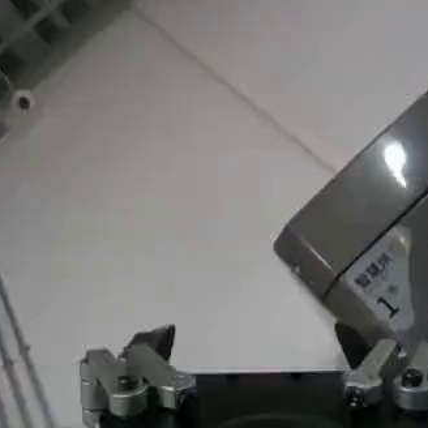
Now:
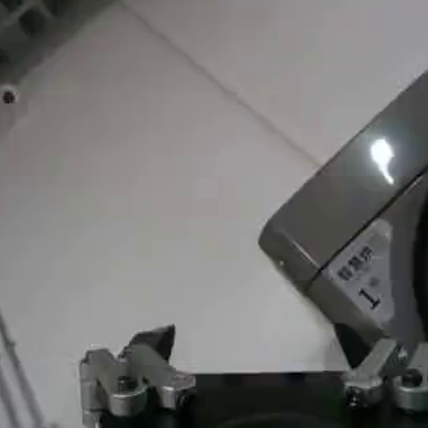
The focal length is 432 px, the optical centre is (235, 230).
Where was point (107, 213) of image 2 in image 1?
[120, 217]
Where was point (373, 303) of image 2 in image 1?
[392, 311]
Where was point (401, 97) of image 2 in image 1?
[418, 102]
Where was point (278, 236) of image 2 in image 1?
[294, 242]
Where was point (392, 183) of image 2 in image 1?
[409, 191]
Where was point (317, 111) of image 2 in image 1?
[331, 116]
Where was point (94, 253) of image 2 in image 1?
[107, 257]
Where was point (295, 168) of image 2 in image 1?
[308, 173]
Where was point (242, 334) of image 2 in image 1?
[254, 340]
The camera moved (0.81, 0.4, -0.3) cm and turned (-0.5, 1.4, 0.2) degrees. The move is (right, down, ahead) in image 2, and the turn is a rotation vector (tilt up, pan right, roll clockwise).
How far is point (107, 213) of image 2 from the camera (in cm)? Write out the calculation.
Same point in image 1: (120, 217)
Lens distortion: small
Without the rotation = (120, 217) rotated by (0.5, -1.4, -0.2) degrees = (109, 214)
Parallax in x = 109 - 107 = 2 px, too small to triangulate
Depth by eye ~ 186.3 cm
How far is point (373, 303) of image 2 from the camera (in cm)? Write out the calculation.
Same point in image 1: (392, 311)
Lens distortion: small
Without the rotation = (392, 311) rotated by (0.5, -1.4, -0.2) degrees = (380, 306)
Parallax in x = 380 - 373 = 7 px, too small to triangulate
Depth by eye ~ 60.9 cm
